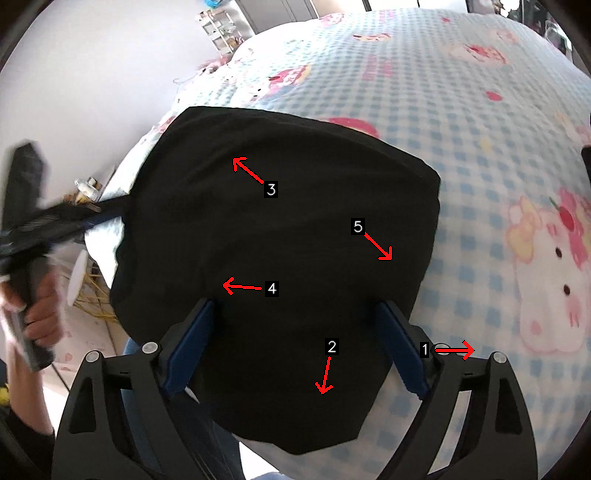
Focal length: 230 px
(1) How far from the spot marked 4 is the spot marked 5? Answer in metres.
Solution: Around 0.102m.
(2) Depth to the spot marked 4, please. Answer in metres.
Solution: Around 0.131m.
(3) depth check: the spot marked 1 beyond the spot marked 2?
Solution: Yes.
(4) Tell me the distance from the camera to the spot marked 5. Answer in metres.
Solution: Around 0.131m.
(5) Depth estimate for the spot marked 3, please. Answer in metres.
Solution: Around 0.169m.
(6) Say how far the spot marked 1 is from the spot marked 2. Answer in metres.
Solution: Around 0.148m.
